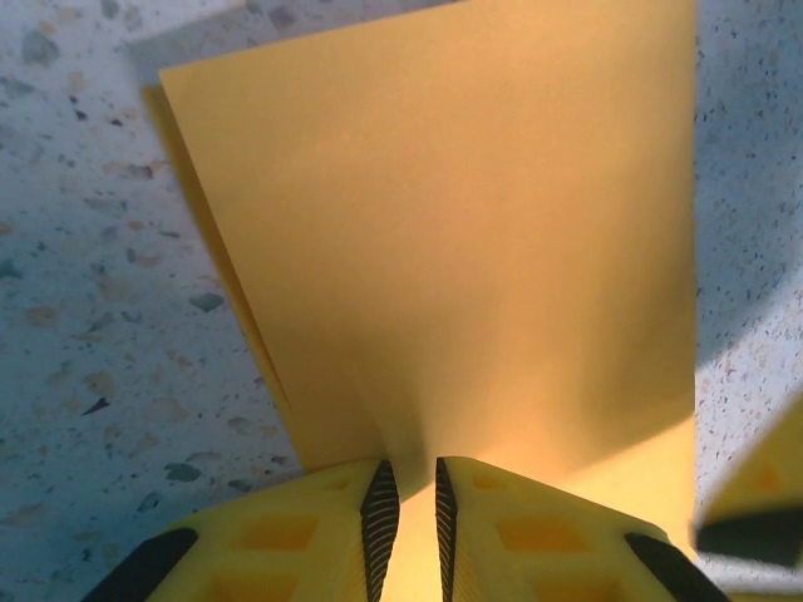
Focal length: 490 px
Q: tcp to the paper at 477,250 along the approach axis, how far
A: 1.8 cm
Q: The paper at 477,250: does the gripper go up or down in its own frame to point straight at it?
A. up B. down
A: A
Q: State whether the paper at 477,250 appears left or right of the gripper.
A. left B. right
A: B
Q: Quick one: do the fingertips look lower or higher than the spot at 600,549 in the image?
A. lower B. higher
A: B
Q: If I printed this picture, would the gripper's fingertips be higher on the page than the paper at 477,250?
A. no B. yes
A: A
